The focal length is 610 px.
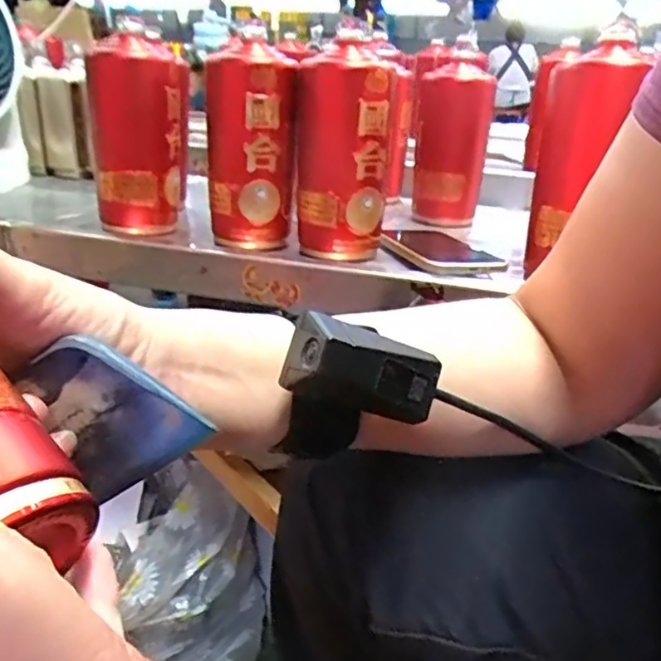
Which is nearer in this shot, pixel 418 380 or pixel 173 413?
pixel 173 413

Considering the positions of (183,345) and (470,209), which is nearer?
(183,345)

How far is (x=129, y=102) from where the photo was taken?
23.17 inches

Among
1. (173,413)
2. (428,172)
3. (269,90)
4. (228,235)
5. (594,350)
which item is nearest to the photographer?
(173,413)

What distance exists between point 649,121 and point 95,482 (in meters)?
0.27

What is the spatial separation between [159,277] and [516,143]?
1.01m

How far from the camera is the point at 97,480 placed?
0.780 feet

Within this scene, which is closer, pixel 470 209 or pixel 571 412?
pixel 571 412

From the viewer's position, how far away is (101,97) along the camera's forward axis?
1.878 feet

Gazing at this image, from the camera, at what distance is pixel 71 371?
216mm

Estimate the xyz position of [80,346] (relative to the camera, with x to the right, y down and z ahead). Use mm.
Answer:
(-86, 6, 211)

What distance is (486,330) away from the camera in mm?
336

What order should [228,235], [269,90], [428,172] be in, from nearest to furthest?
1. [269,90]
2. [228,235]
3. [428,172]

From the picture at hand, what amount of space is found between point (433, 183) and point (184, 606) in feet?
1.90

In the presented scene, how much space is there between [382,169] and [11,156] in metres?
0.56

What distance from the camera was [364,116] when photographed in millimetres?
511

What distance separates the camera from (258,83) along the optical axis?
0.52 m

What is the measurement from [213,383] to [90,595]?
0.320 feet

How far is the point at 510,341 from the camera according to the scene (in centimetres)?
32.8

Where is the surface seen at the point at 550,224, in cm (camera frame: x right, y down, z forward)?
(16.8, -8.1, 46.8)

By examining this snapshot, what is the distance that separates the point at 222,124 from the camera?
53.9 centimetres

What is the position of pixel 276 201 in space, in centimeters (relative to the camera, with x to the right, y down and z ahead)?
(-5.0, -11.9, 56.5)

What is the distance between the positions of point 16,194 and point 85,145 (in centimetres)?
13.3
